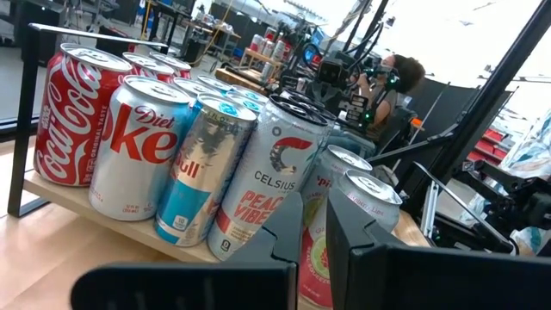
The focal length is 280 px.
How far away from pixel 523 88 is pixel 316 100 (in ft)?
18.10

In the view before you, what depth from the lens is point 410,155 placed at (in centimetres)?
73.6

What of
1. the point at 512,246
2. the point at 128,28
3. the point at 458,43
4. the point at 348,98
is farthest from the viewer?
the point at 128,28

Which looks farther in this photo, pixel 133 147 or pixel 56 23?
pixel 56 23

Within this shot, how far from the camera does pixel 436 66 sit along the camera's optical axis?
14.871 feet

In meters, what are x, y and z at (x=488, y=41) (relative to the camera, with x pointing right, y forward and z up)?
(3.171, 4.131, 1.731)

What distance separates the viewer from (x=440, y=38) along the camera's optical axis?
4.43 meters

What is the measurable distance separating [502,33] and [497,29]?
3.41 inches

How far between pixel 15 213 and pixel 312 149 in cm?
28.9

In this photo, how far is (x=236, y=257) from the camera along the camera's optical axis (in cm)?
6.1

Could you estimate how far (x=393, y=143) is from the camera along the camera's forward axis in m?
2.16

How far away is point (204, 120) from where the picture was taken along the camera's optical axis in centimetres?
21.7

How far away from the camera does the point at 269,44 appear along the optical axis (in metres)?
2.31

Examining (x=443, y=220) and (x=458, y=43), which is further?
(x=458, y=43)

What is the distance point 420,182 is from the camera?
2.491ft

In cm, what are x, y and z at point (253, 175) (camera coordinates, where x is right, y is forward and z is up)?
(-1.9, 23.1, -1.5)

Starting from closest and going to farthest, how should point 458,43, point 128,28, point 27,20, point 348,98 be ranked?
point 348,98 < point 27,20 < point 458,43 < point 128,28

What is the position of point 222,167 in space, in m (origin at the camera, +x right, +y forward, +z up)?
(-0.046, 0.233, -0.009)

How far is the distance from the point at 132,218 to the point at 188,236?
0.05 metres

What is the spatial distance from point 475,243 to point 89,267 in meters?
0.91

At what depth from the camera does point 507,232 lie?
762 millimetres

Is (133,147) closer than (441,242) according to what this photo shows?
Yes

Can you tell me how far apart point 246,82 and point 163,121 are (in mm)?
1634
